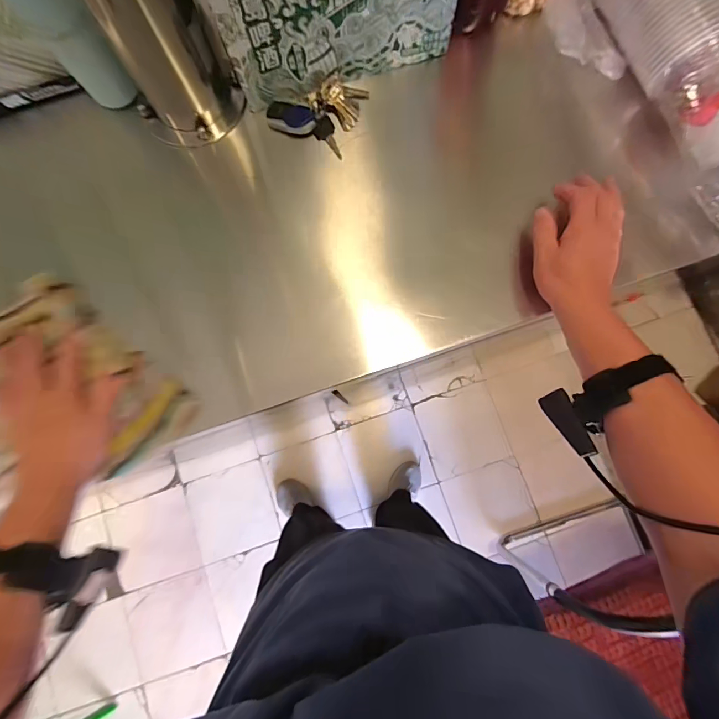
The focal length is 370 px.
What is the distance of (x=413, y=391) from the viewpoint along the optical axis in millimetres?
1454

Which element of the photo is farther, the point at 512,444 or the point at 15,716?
the point at 512,444

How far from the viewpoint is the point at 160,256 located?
98.9 cm

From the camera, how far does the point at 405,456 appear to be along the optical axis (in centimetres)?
144.7

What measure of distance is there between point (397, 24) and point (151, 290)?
889 mm

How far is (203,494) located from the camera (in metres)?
1.45

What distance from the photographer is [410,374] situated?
145.9cm

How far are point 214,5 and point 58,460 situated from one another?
48.4cm

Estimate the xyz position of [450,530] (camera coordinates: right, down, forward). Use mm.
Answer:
(338, 637, 1374)

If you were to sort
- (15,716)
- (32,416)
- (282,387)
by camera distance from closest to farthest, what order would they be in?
(15,716) < (32,416) < (282,387)

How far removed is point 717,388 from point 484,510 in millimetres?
985

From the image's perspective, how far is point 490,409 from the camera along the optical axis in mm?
1460

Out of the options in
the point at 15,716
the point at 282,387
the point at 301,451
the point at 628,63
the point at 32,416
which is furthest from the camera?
the point at 301,451

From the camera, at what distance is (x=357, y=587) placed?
307mm

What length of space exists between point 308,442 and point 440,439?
1.699 feet

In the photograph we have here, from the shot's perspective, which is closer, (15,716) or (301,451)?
(15,716)

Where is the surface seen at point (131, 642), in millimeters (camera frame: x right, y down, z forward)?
(-879, 1089, 1422)

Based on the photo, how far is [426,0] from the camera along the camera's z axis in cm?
42.5

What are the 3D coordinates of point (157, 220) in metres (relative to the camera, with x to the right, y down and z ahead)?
(-0.516, -0.355, 0.943)

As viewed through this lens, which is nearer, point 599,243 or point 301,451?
point 599,243

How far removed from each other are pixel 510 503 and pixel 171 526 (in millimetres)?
1353

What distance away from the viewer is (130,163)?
80.9 cm

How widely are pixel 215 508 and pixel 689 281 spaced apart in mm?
2226
